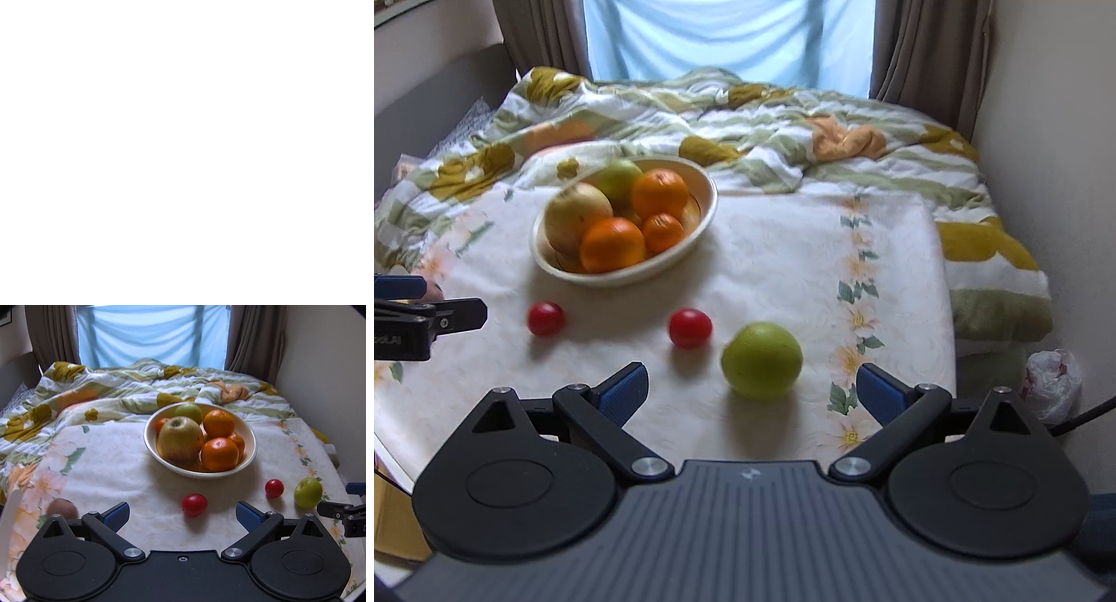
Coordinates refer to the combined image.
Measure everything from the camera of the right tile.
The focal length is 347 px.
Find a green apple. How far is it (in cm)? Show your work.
Location: (761, 360)
Opposite edges: (733, 338), (792, 387)
Size in pixels = √((792 - 733)² + (387 - 338)²) = 77 px
True size ≈ 4.7 cm
Depth = focal length × true size / size in pixels = 347 × 4.7 / 77 = 21.2 cm
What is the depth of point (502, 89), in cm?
111.8
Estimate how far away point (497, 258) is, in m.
0.320
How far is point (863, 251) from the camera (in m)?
0.314
